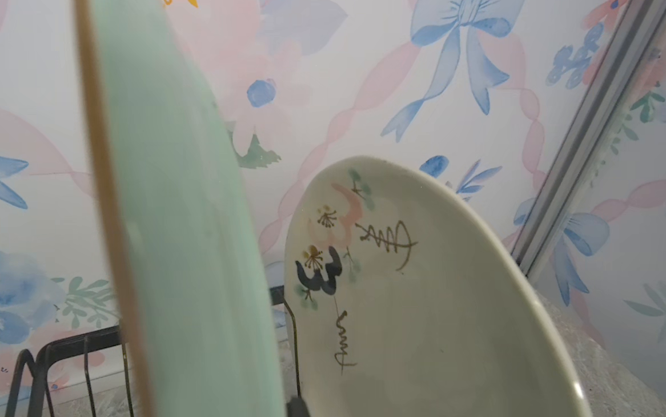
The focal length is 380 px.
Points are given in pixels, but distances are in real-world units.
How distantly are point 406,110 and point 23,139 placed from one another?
412mm

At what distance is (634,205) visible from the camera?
2.051 ft

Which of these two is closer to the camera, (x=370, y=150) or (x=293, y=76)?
(x=293, y=76)

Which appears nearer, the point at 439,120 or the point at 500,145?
the point at 439,120

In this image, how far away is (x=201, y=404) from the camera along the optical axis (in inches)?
2.21

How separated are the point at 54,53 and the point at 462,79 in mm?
442

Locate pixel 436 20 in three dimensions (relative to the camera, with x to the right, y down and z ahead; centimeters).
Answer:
(10.4, -18.8, 44.3)

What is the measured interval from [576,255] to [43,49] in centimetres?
76.8

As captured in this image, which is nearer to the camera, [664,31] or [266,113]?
[266,113]

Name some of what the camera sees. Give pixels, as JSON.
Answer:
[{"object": "green plate", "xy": [182, 236]}]

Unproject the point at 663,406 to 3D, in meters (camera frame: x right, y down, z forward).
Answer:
(0.391, 0.226, 0.580)

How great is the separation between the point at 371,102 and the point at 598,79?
334mm

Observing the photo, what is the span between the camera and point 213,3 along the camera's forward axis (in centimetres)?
32.2

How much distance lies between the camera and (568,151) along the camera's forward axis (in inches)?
25.70

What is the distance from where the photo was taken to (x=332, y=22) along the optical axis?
15.20 inches

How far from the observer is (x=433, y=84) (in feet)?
1.60

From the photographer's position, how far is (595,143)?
637 mm

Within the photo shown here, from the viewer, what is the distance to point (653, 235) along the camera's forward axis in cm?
61.3
